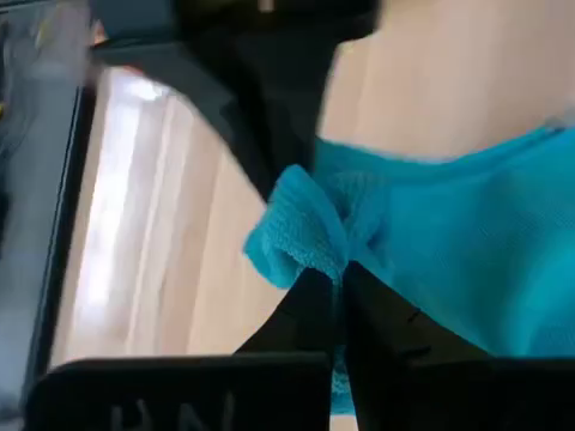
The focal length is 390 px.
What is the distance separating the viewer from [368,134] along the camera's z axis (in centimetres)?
29.7

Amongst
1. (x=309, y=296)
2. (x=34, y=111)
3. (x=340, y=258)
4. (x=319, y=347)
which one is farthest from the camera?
(x=34, y=111)

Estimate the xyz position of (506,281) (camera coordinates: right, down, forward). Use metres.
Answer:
(0.122, 0.037, 0.212)

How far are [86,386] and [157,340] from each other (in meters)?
0.403

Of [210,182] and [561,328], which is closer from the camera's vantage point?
[561,328]

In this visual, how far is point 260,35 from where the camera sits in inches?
4.35

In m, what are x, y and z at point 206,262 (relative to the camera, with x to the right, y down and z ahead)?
(-0.078, 0.046, 0.376)

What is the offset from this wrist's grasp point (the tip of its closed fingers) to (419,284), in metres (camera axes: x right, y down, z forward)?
(0.064, 0.020, 0.115)

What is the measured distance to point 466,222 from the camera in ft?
0.744

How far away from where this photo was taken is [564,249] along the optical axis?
0.659ft

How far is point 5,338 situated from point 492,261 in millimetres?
2952

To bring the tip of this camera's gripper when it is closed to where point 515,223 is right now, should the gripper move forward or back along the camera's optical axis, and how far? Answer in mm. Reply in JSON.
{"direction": "forward", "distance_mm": 107}

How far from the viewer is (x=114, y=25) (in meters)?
0.101

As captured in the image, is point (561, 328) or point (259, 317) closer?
point (561, 328)

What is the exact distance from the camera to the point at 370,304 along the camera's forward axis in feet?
0.256

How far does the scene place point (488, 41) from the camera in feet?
0.836

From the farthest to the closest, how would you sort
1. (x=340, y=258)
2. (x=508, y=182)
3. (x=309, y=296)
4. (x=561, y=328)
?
(x=508, y=182), (x=561, y=328), (x=340, y=258), (x=309, y=296)

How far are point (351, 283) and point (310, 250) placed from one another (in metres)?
0.020

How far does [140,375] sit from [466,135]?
268 millimetres

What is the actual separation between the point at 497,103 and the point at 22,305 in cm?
278.0

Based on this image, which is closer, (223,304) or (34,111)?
(223,304)

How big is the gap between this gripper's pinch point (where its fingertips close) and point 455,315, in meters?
0.140

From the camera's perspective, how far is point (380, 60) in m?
0.297

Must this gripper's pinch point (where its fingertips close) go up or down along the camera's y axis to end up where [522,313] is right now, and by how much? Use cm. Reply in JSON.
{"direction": "down", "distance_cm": 3.3}

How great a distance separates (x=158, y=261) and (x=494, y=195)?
12.84 inches

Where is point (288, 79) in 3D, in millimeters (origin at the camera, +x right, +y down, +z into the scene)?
(0, -40, 115)

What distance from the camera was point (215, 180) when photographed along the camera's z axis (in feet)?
1.252
